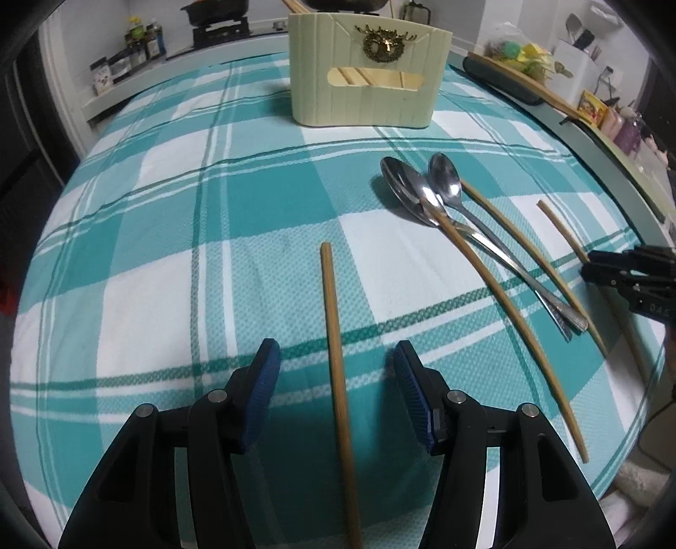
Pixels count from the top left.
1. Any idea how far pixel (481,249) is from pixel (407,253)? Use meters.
Approx. 0.058 metres.
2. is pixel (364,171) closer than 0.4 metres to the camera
Yes.
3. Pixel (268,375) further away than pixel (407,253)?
No.
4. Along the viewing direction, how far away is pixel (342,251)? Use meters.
Approx. 0.154 metres.
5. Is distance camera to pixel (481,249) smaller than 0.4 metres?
Yes.
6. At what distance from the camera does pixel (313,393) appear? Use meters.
Approx. 0.113 metres.
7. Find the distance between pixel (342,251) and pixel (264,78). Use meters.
Approx. 0.394 metres.
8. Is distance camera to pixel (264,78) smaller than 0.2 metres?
No.
